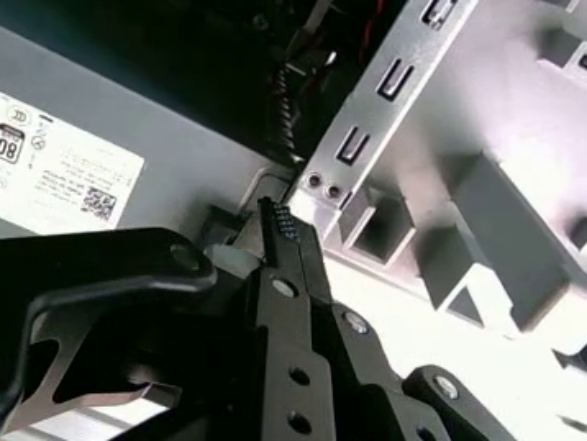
What's the front-to-back distance from the surface at x=76, y=151 to the surface at x=494, y=254, relative to the camera? A rough figure will do.
11 cm
What's the front-to-back distance from the surface at x=181, y=243 to the surface at x=68, y=87, relative to the camera? A rough figure will do.
8 cm
What's the front-to-back distance from the surface at x=340, y=112 to the surface at x=500, y=394, relative to the camera? A rough figure will do.
27 cm
Tell me the distance from the camera to the surface at x=484, y=228. A rough figure will do.
34 cm
